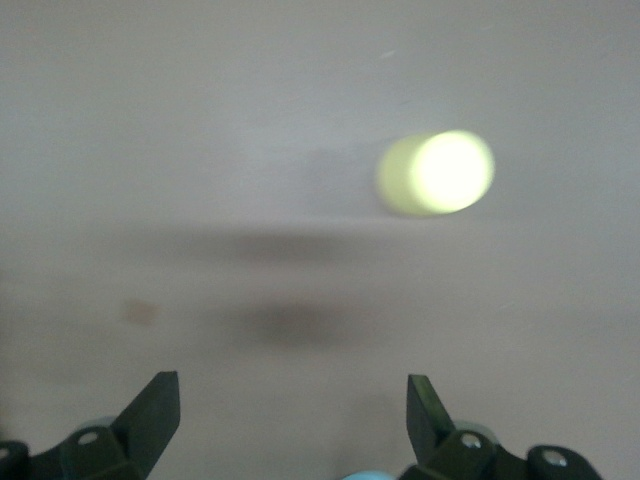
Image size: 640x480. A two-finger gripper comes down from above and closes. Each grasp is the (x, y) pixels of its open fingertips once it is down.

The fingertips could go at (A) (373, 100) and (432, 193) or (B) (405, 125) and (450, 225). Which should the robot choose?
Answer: B

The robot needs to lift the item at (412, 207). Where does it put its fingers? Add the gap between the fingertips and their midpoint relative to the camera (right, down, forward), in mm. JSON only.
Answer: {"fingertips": [[425, 124], [436, 225]], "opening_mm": 79, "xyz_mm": [85, -52, 303]}

